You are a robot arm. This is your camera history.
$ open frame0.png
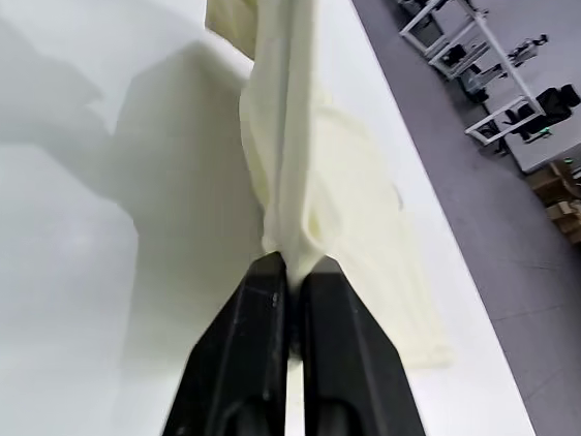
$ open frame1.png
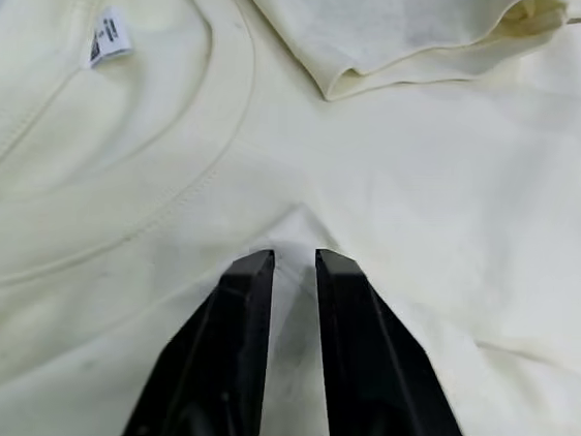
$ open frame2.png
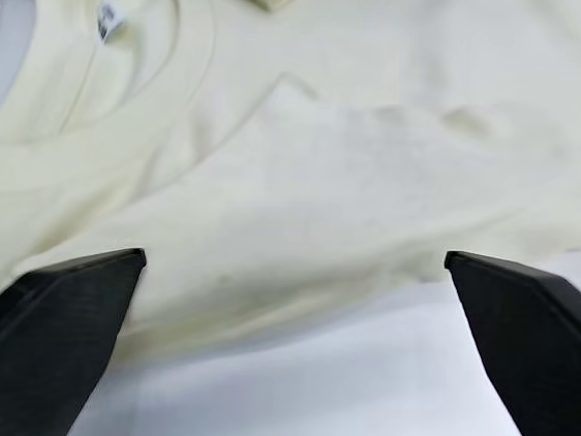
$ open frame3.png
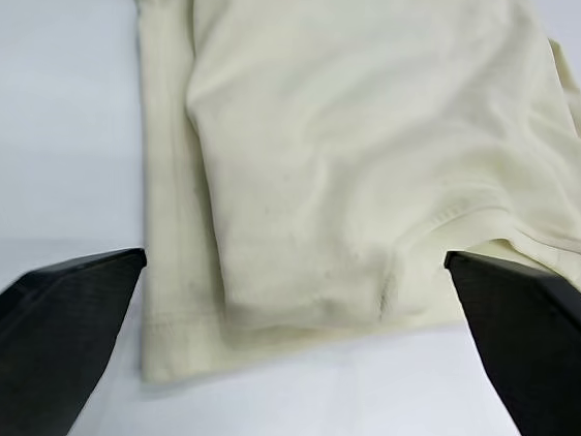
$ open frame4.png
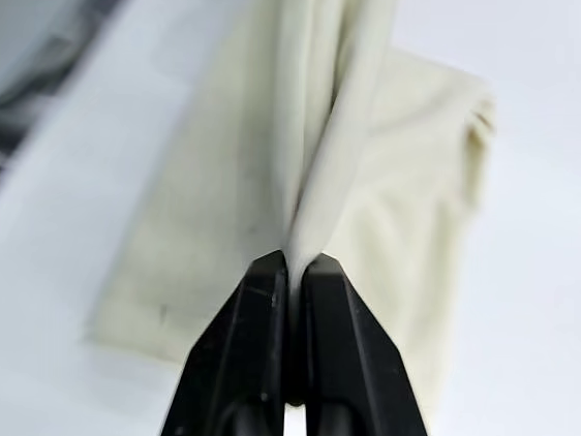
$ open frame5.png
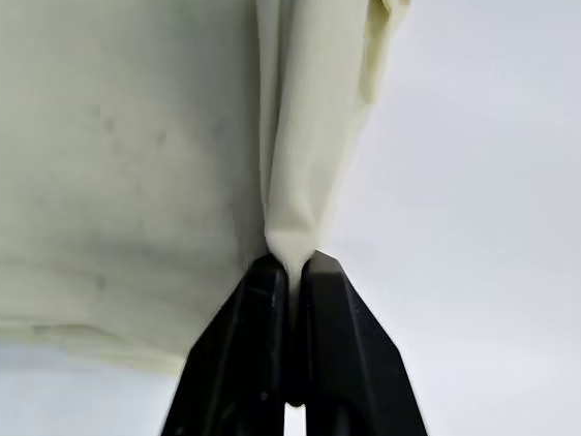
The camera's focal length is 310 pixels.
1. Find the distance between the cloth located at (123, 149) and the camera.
Around 9.5 cm.
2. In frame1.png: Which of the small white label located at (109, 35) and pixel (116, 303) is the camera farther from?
The small white label located at (109, 35).
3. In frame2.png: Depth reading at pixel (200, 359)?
Around 10.7 cm.
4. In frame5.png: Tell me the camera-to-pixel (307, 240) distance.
Around 7.8 cm.
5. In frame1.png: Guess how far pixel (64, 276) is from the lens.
Around 9.0 cm.
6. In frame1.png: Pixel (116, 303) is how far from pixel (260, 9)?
Around 12.8 cm.
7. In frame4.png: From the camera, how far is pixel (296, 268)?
Around 8.0 cm.
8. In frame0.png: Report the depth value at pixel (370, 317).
Around 6.6 cm.
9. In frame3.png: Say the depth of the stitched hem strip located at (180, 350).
Around 11.4 cm.
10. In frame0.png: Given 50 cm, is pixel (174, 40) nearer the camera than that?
Yes.
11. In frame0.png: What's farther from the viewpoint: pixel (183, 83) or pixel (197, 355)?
Pixel (183, 83).
